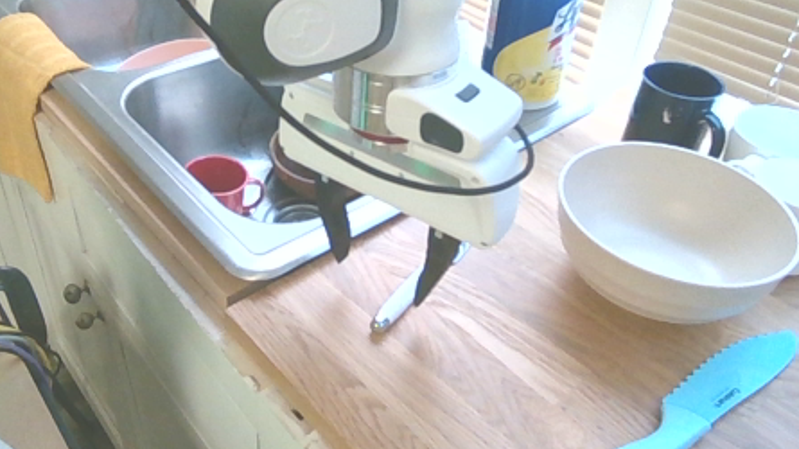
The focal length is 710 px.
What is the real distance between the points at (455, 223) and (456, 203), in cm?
1.7
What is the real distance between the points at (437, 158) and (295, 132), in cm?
14.0
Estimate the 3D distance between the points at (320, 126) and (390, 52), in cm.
12.4
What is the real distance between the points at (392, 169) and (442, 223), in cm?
5.3
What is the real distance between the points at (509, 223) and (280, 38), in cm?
21.6
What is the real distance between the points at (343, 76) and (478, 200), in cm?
12.2
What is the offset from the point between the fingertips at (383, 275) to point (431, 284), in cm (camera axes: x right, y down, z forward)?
3.2, -0.1, -5.3
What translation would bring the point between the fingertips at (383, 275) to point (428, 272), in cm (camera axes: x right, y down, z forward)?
2.8, -1.2, -5.7
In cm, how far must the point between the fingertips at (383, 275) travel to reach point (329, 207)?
7.6
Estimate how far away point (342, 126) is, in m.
0.536
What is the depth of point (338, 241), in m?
0.611
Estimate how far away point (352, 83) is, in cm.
46.7
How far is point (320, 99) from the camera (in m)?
0.534
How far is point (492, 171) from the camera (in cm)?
45.7
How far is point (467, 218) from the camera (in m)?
0.489
